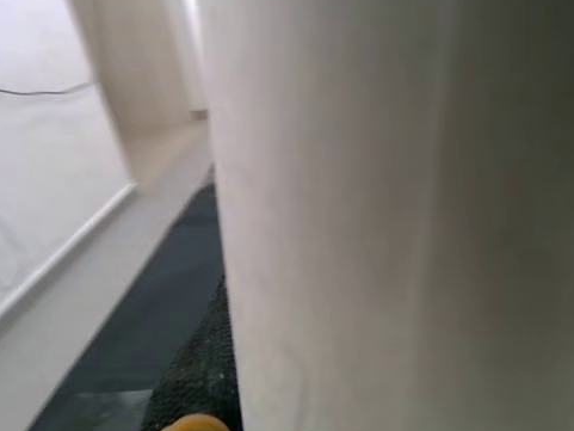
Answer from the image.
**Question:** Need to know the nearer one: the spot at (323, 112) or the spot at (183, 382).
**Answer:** The spot at (323, 112).

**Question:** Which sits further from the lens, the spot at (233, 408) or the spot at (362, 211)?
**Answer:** The spot at (233, 408).

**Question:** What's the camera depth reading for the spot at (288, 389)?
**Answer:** Approx. 6.2 cm.

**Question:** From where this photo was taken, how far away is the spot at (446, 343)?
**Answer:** Approx. 5.2 cm.

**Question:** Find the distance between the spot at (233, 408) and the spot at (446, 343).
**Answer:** Approx. 3.4 cm.

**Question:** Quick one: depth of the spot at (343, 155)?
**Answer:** Approx. 4.8 cm.

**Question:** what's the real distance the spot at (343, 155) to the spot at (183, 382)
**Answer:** Approx. 4.3 cm.

